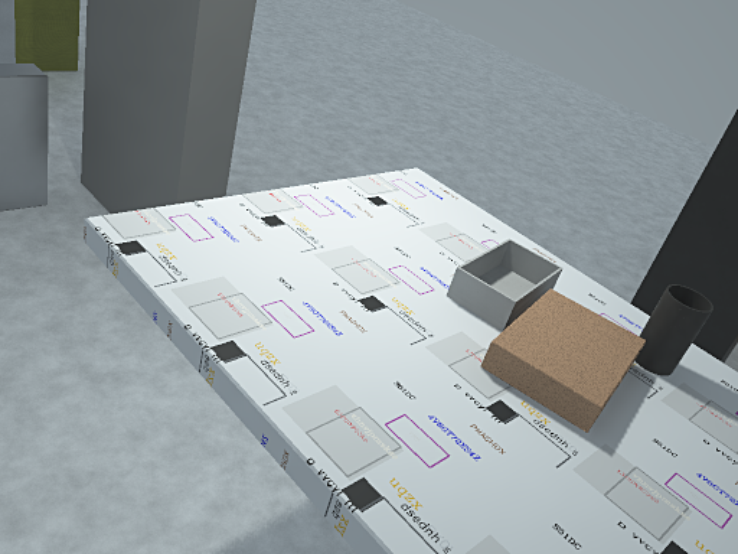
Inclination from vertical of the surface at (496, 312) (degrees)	0°
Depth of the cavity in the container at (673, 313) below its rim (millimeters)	82 millimeters
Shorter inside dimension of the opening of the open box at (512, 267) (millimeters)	67 millimeters
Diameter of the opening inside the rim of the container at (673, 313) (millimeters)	43 millimeters
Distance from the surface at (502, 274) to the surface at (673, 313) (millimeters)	196 millimeters
